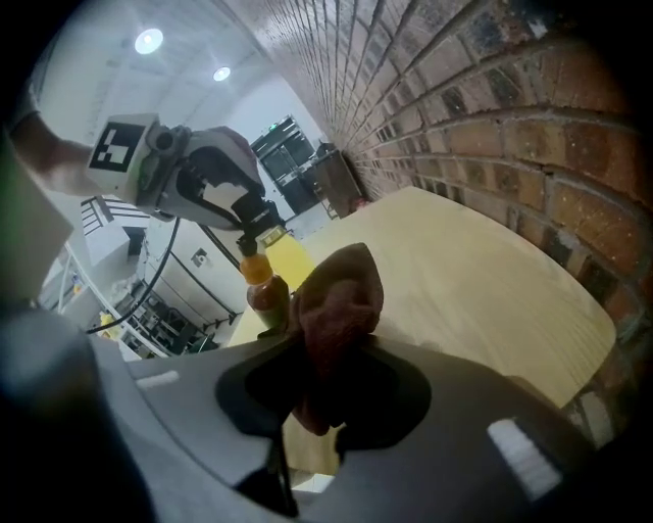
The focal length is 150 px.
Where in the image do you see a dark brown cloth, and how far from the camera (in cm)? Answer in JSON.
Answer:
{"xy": [342, 302], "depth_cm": 9.6}

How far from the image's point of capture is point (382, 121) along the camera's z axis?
1.319 ft

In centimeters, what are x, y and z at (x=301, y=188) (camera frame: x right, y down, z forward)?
(-87.7, -229.8, 508.3)

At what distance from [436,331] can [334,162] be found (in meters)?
1.921

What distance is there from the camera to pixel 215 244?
4.427 ft

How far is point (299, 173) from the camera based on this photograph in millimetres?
4866

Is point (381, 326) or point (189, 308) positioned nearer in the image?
point (381, 326)

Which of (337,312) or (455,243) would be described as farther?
(455,243)

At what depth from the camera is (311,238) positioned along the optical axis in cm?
57.9

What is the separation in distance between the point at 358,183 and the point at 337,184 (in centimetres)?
30.2

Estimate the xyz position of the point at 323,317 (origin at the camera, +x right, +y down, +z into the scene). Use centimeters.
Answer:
(-0.2, 3.9, 9.2)

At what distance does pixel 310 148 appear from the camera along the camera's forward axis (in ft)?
14.567

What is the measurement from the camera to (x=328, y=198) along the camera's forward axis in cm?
195.3

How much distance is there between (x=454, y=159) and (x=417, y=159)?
0.525 feet

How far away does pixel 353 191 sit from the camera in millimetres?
1860

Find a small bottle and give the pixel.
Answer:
(267, 296)

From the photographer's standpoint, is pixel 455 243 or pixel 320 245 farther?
pixel 320 245

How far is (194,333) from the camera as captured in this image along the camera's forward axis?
2043mm

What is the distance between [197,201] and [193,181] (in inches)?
1.23
